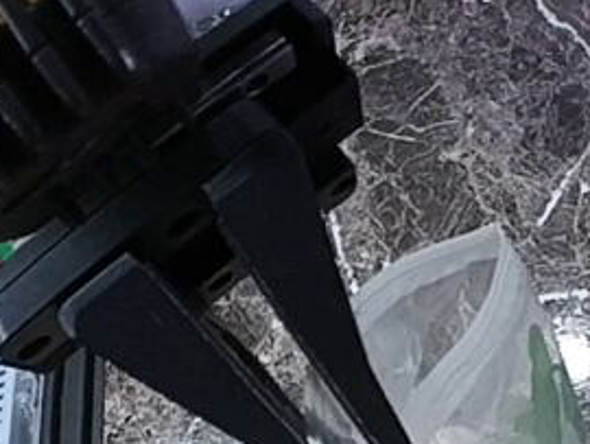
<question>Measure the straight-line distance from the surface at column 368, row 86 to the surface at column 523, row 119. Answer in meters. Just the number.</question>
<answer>0.135</answer>
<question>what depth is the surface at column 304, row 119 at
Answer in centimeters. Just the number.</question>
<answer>17.9</answer>
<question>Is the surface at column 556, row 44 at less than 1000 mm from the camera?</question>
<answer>yes</answer>
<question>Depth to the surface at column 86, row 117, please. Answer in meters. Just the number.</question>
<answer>0.070</answer>
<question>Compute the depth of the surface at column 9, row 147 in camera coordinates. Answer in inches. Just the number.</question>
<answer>2.7</answer>
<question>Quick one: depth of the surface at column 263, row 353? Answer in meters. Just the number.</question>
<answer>0.482</answer>
